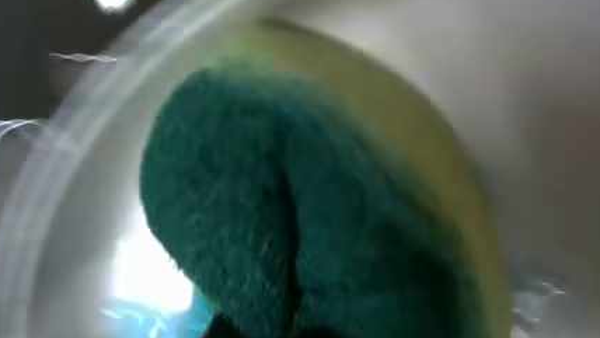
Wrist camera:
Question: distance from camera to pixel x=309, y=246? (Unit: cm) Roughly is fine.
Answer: 8 cm

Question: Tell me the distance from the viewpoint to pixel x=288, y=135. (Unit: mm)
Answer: 82 mm

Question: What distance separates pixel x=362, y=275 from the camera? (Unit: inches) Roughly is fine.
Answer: 3 in

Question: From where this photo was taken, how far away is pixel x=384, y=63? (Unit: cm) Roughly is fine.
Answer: 9 cm

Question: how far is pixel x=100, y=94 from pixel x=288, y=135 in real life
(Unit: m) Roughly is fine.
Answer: 0.04 m

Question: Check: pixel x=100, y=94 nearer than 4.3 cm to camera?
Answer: Nope

